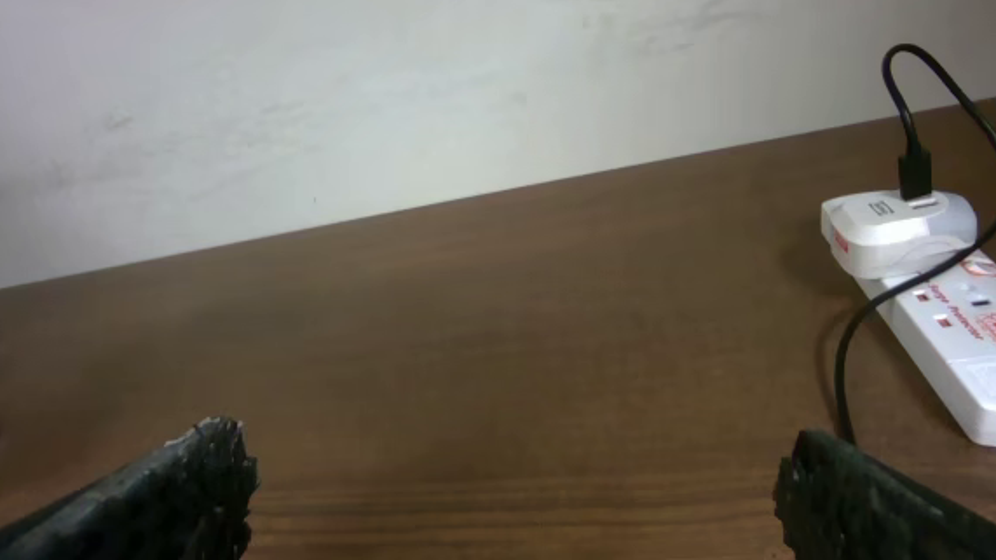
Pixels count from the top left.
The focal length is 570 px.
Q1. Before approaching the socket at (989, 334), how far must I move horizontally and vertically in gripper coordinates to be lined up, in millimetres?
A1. 228 right and 83 down

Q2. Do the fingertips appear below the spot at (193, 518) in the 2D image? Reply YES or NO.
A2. NO

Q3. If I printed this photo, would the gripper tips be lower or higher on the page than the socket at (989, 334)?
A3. lower

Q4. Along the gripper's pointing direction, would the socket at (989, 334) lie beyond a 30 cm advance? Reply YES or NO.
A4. NO

